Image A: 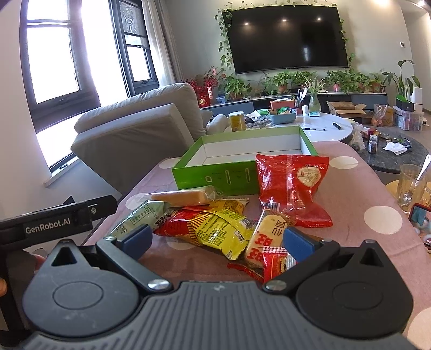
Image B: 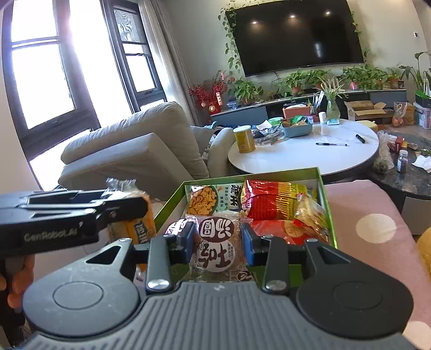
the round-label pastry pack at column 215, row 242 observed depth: 12.0 centimeters
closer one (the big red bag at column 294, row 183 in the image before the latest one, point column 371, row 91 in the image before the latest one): the big red bag at column 294, row 183 in the image before the latest one
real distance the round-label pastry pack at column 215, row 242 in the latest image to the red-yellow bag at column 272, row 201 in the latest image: 20.1 centimeters
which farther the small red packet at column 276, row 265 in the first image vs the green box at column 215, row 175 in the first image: the green box
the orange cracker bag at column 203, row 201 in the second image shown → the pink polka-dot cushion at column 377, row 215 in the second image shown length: 31.3 centimeters
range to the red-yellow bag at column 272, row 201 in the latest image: 30.2 centimeters
